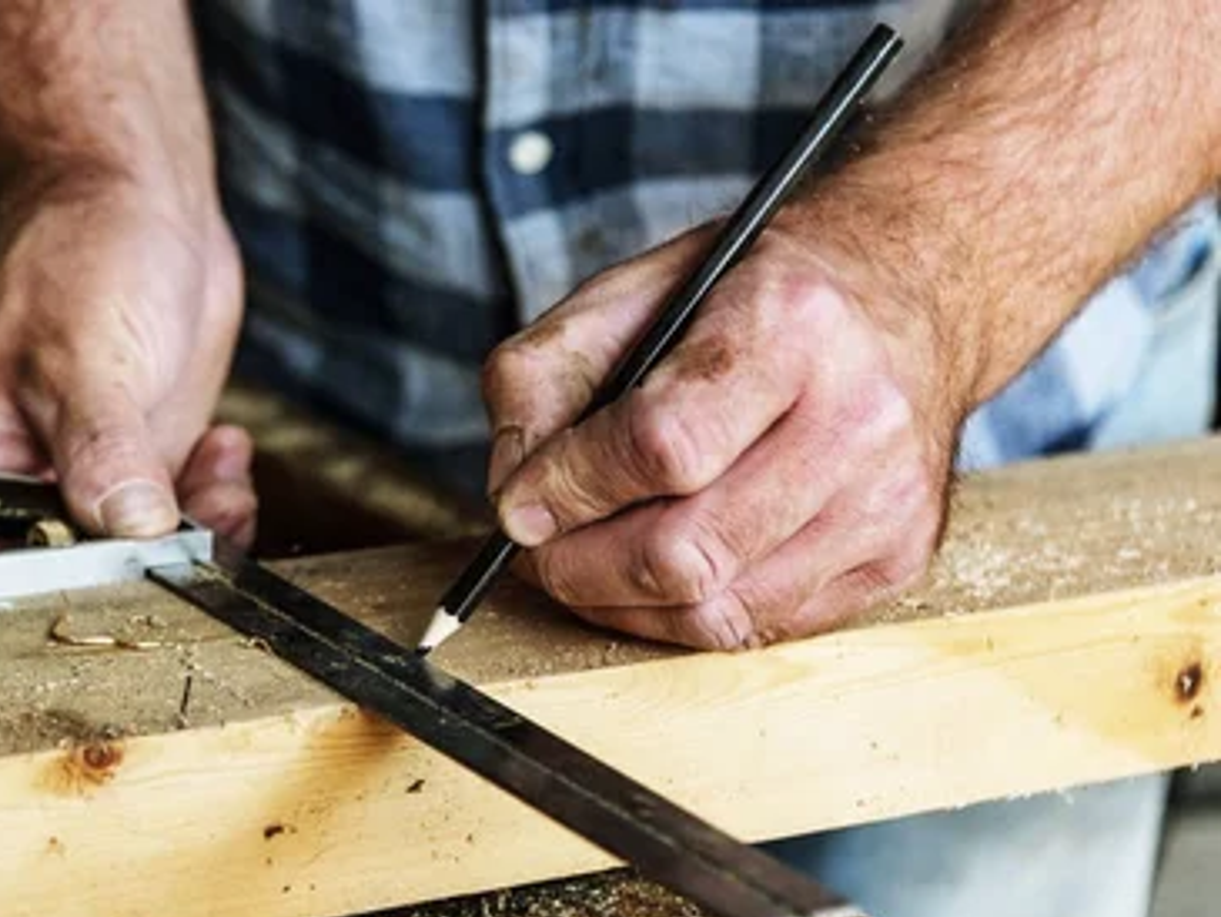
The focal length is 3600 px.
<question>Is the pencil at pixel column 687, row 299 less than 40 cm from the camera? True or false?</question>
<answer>false</answer>
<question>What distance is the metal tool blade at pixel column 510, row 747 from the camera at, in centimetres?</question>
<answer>77.0</answer>
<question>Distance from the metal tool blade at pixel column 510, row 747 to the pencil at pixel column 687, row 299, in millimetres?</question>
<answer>126</answer>
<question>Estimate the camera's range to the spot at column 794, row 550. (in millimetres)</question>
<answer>833</answer>
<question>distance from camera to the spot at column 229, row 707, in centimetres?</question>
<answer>79.6</answer>
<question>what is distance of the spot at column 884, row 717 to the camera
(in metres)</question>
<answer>0.848</answer>
